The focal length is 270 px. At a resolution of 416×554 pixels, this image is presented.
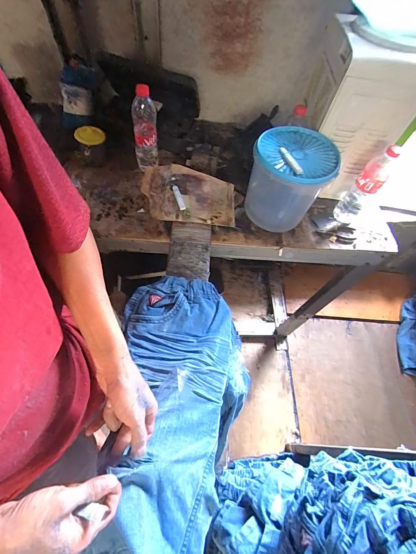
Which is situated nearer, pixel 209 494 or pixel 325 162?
pixel 209 494

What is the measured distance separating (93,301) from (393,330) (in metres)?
1.79

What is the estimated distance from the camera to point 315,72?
0.73 m

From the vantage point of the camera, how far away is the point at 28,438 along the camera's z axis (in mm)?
320

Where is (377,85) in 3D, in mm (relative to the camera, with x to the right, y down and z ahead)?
(350, -395, 549)

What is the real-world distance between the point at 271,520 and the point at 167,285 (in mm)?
679

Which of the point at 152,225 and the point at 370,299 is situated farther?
the point at 370,299

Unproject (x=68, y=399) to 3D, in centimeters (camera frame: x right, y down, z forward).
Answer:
(-20.2, 17.8, 38.6)

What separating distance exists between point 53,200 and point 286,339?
1367 mm

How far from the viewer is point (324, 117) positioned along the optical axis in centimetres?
65.0

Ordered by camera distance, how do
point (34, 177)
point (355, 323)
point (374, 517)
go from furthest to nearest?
point (355, 323), point (374, 517), point (34, 177)

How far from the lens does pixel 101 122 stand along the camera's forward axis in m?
0.79

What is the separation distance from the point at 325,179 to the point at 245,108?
52.8 cm

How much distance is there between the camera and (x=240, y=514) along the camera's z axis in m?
0.73

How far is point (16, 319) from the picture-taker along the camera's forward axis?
0.832 ft

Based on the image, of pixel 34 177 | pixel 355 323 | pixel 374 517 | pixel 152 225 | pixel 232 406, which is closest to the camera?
pixel 34 177

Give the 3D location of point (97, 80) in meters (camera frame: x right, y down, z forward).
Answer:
(-0.320, -0.569, 0.771)

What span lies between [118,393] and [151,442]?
4.65 inches

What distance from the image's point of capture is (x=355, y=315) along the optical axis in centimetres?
158.8

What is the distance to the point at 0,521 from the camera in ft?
0.89

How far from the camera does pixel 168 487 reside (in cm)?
37.9

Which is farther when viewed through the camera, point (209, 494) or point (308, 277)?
point (308, 277)

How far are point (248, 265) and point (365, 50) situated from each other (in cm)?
112.5
